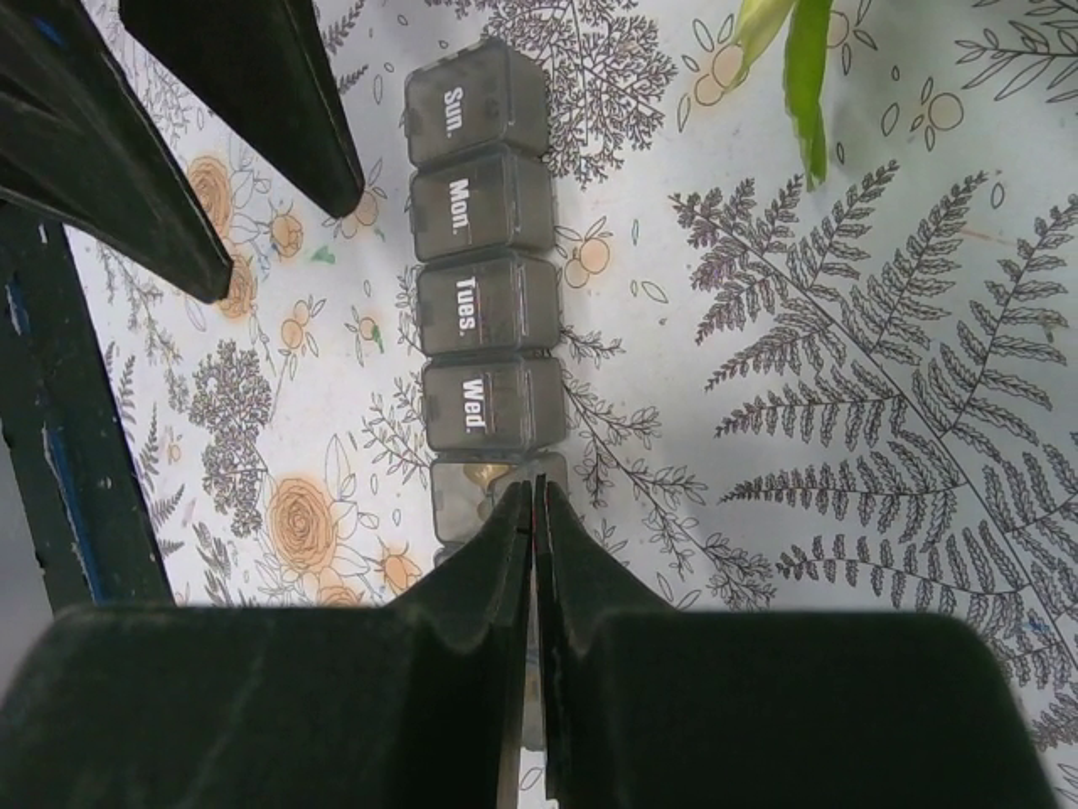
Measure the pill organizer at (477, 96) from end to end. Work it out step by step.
Real size ≈ 4.1 cm
Edges: (406, 107), (545, 93)
Size in the image = √((545 - 406)² + (107 - 93)²) = 140 px
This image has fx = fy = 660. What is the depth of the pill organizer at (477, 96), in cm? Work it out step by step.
Depth = focal length × real size / size in the image = 660 × 4.1 / 140 = 19.3 cm
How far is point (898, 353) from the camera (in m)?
0.15
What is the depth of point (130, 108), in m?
0.12
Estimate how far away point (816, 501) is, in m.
0.17
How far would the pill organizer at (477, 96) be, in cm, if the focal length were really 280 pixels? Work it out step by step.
Depth = focal length × real size / size in the image = 280 × 4.1 / 140 = 8.2 cm
